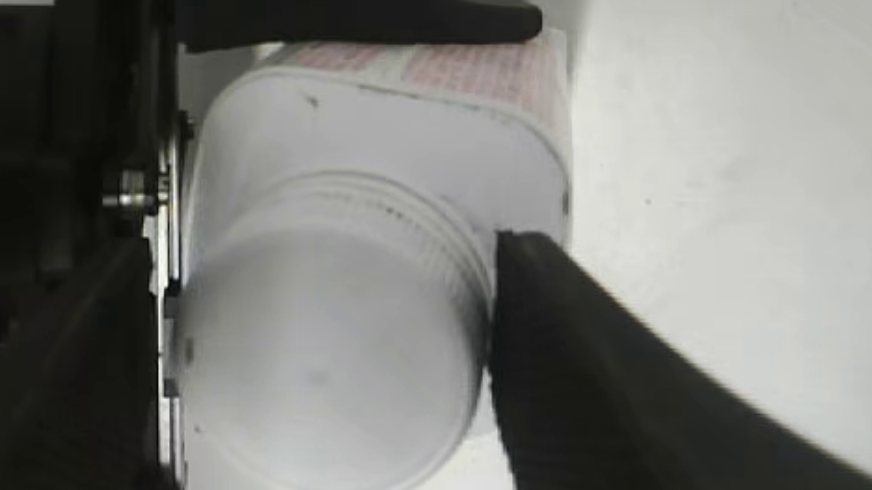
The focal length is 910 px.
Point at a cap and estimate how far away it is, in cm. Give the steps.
Position in the image: (330, 358)
Edges: (179, 314), (482, 355)
Apparent span = √((482 - 179)² + (355 - 314)²) = 306 px
True span ≈ 3.8 cm
Distance = focal length × true span / apparent span = 910 × 3.8 / 306 = 11.3 cm
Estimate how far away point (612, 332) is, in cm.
9.2
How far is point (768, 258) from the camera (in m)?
0.220
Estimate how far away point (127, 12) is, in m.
0.159
